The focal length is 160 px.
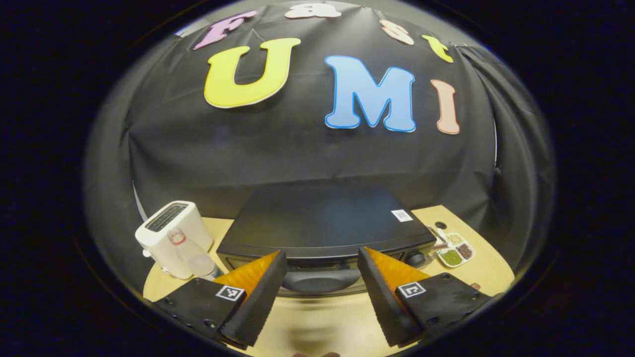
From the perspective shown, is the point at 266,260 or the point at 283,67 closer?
the point at 266,260

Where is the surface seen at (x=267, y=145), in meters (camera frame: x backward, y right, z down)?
(-0.466, -0.160, -0.134)

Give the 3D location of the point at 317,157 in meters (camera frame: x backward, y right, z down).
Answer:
(-0.497, -0.003, -0.091)

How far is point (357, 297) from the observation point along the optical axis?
0.248 metres

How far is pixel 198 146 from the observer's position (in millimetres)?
426

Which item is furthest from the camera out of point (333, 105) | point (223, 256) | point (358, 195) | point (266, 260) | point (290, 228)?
point (333, 105)

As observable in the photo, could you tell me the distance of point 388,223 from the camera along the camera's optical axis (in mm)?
239

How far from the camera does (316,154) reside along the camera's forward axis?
19.47 inches

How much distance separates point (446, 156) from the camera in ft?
1.756

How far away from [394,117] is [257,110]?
1.515 ft

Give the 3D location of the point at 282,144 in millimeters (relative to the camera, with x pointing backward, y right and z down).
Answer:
(-471, -113, -135)

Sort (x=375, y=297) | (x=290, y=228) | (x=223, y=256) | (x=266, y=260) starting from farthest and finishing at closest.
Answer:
(x=290, y=228), (x=223, y=256), (x=266, y=260), (x=375, y=297)

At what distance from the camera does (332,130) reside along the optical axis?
0.474 metres

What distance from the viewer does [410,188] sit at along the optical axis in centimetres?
56.9

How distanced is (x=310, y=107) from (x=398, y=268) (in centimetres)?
49.5

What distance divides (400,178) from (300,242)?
0.492 metres

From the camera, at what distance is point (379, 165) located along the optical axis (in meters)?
0.526

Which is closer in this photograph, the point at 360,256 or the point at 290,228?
the point at 360,256

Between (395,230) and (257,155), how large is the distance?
443mm

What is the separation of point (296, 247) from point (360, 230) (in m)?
0.101

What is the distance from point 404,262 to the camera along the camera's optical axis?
0.662ft

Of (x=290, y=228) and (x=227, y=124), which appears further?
(x=227, y=124)

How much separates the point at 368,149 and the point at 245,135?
1.333 feet
